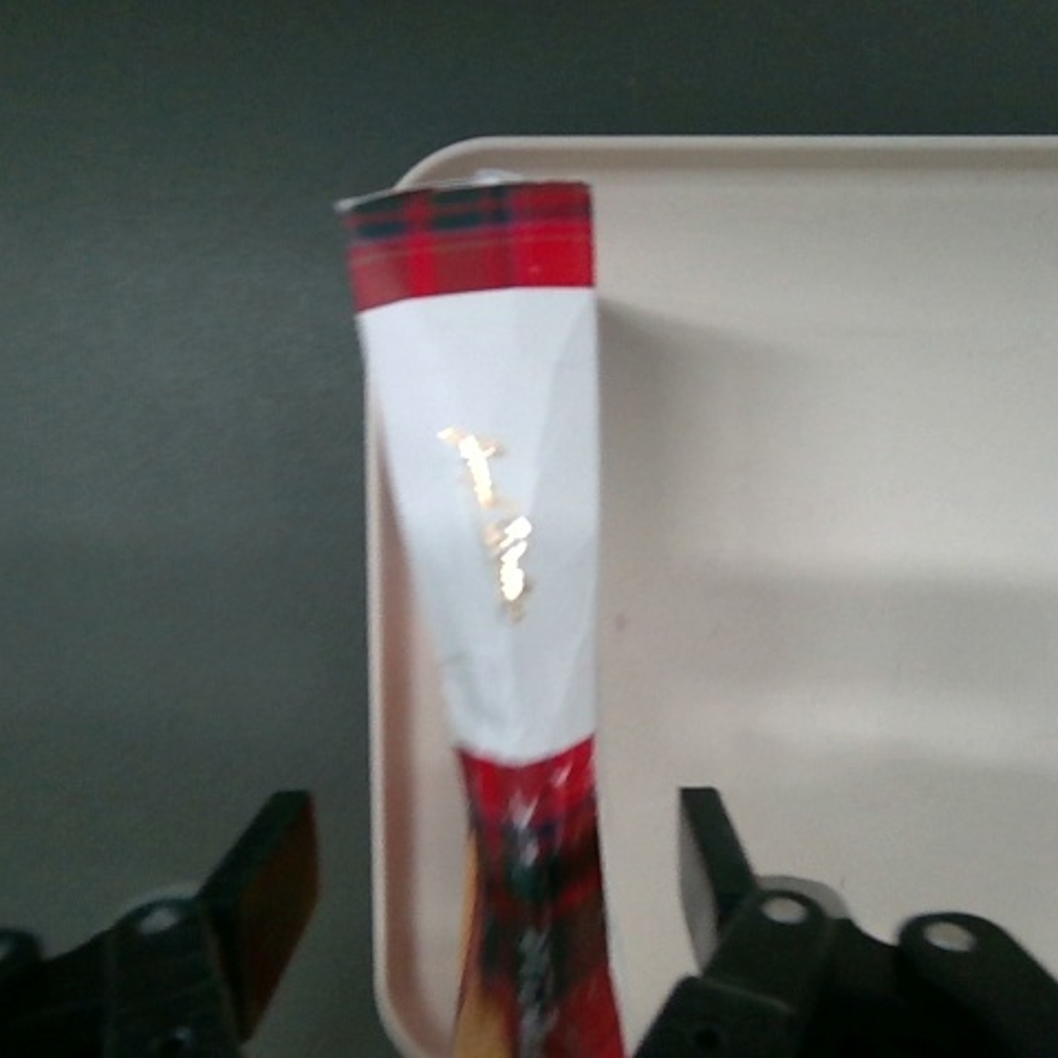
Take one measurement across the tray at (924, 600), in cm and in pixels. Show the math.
Actual span ~ 21.0 cm
Edges: (826, 142), (826, 882)
Span in pixels = 882 - 142 = 740 px
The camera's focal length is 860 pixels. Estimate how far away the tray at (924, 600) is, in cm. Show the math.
Distance = focal length * actual span / span in pixels = 860 * 21.0 / 740 = 24.4 cm
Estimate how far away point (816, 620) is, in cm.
24.4
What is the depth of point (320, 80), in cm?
23.7
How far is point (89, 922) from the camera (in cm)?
25.8
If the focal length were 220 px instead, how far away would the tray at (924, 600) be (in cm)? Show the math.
Distance = focal length * actual span / span in pixels = 220 * 21.0 / 740 = 6.2 cm
